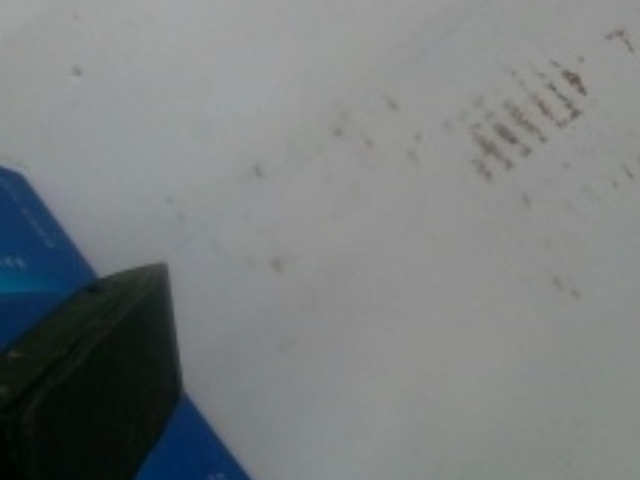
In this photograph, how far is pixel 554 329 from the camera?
299 mm

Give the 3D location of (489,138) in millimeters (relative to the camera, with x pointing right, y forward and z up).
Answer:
(89, 312, 53)

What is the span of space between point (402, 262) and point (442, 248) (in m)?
0.022

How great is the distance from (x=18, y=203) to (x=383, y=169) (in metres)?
0.186

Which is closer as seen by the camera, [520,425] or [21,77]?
[520,425]

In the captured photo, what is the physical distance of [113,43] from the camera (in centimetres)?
35.6

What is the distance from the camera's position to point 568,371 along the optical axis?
296mm

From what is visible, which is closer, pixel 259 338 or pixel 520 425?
pixel 520 425

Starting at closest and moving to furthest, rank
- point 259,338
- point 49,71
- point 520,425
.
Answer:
1. point 520,425
2. point 259,338
3. point 49,71

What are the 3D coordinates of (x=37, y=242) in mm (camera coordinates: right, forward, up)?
(-136, 311, -2)

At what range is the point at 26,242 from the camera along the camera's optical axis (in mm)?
302

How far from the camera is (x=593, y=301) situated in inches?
11.67

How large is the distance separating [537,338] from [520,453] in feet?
0.194

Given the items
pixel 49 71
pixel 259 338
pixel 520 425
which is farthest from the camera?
pixel 49 71

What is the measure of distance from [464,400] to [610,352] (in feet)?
0.255

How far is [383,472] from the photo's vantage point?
0.310 meters

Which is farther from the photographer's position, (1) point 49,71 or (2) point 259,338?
(1) point 49,71

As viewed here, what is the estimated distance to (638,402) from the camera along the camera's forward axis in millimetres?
289

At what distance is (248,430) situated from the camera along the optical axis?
12.80 inches

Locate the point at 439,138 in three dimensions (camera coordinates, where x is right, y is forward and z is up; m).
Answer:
(0.063, 0.317, 0.053)

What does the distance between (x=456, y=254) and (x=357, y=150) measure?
2.98 inches

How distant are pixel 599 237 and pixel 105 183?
0.266m

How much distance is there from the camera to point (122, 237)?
346 millimetres
